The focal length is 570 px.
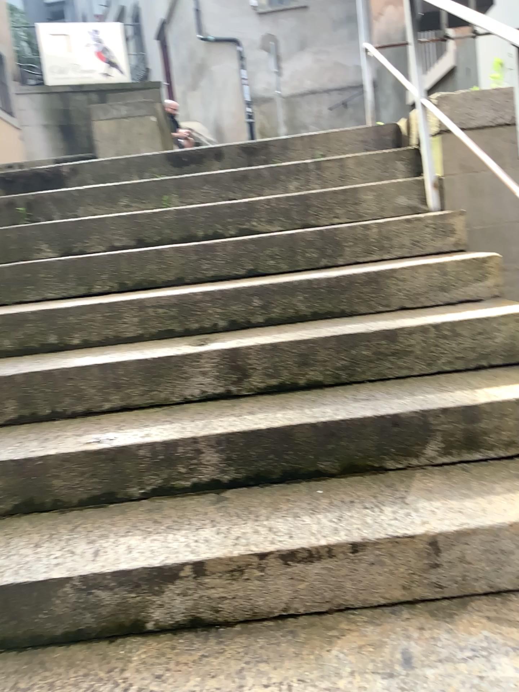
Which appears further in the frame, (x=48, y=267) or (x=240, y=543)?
(x=48, y=267)

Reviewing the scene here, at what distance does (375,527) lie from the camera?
127cm

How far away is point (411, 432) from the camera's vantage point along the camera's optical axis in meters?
1.54

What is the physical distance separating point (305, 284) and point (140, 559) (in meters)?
1.17

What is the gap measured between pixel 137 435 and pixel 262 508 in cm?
40

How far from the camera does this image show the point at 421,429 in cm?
154

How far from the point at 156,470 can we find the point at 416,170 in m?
1.93

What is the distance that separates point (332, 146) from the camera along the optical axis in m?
3.16

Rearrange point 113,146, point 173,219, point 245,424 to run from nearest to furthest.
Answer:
point 245,424, point 173,219, point 113,146

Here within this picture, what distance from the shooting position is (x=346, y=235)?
241cm

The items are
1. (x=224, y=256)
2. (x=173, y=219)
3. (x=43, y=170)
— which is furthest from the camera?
(x=43, y=170)

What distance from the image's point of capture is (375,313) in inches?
81.2

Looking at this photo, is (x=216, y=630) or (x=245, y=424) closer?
(x=216, y=630)

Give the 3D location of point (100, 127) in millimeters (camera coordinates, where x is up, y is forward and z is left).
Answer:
(1696, 4609, 1270)

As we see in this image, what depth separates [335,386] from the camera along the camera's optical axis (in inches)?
70.5

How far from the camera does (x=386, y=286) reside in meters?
2.11

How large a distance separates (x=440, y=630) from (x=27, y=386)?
1.35 meters

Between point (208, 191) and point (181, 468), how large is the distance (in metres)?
1.72

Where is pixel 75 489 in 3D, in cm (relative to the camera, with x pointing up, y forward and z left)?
(-40, 153, 49)

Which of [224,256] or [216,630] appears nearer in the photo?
[216,630]

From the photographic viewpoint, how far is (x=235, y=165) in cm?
314

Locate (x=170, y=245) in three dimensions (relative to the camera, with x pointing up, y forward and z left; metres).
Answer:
(0.40, 2.45, 0.38)

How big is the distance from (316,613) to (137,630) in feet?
1.30
